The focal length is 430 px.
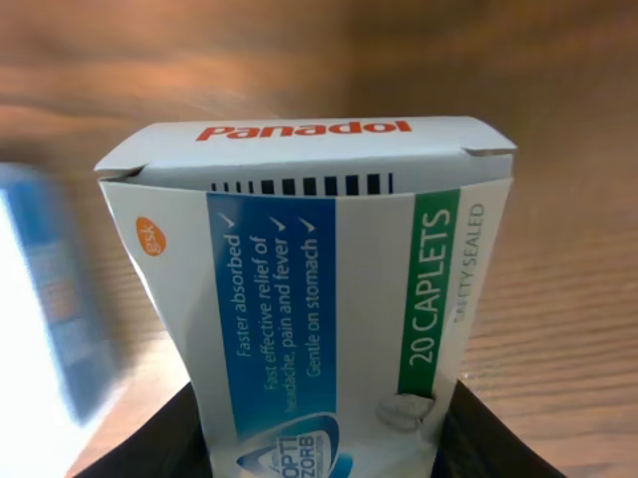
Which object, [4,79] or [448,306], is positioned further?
[4,79]

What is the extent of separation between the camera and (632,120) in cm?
16.3

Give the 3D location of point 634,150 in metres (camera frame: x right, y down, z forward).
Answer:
(0.124, -0.035, 0.166)

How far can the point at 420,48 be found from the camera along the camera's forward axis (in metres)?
0.161

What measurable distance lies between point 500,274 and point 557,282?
2.5cm

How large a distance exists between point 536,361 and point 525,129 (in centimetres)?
10.2

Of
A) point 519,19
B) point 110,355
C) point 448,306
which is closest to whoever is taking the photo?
point 448,306

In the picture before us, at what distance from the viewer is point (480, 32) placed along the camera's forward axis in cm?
15.9

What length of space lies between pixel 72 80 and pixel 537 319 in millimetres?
217

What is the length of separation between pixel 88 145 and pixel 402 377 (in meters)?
0.168

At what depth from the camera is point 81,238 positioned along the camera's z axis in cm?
18.8

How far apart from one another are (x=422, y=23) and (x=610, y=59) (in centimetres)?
7.2

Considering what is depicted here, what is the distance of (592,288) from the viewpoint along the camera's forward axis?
18.0 centimetres

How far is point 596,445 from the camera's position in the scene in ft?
0.652

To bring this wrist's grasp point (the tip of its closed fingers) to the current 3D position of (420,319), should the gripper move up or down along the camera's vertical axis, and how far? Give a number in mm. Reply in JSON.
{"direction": "up", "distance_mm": 24}

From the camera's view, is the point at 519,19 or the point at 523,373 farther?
the point at 523,373

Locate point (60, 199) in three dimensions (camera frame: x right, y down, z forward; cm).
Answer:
(-11.0, -1.7, 18.4)

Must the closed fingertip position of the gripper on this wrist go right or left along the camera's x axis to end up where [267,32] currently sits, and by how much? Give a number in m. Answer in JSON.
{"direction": "left", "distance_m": 0.021}

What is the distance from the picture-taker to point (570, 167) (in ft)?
0.554

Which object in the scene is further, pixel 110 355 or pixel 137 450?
pixel 110 355

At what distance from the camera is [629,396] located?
0.629 feet

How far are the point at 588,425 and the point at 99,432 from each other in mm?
235

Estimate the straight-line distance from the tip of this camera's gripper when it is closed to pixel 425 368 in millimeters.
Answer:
39

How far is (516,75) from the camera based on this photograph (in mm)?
162

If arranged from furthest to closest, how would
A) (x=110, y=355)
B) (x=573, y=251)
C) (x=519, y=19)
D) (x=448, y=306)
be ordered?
(x=110, y=355)
(x=573, y=251)
(x=519, y=19)
(x=448, y=306)

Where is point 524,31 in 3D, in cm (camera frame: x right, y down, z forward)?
(7.7, -7.8, 15.8)

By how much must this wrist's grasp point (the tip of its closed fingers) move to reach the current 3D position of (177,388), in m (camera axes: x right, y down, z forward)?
(-0.068, 0.036, 0.108)
